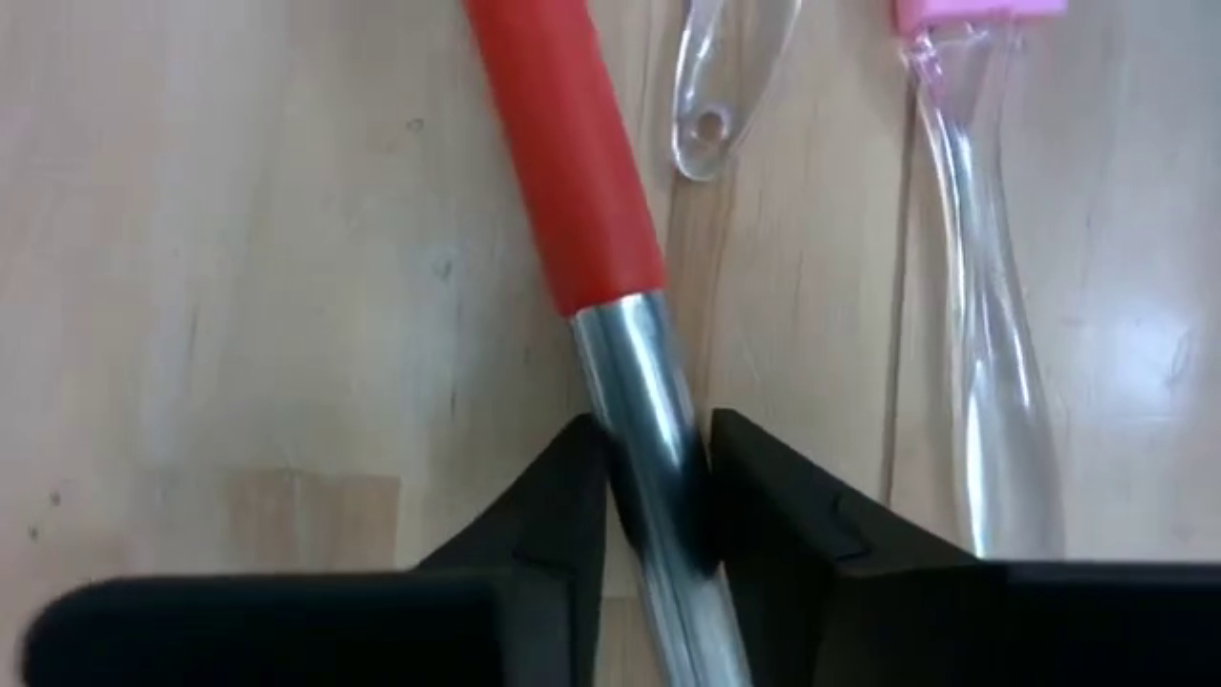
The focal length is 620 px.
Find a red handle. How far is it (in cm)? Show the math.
Pixel: (596, 239)
Edges: (514, 159), (622, 127)
Span in pixels = √((622 - 514)² + (159 - 127)²) = 113 px
Physical span ≈ 1.7 cm
Distance from the camera = focal length × physical span / span in pixels = 620 × 1.7 / 113 = 9.3 cm
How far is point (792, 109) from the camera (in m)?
0.105
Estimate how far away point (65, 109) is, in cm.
9.4
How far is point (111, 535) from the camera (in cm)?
9.7
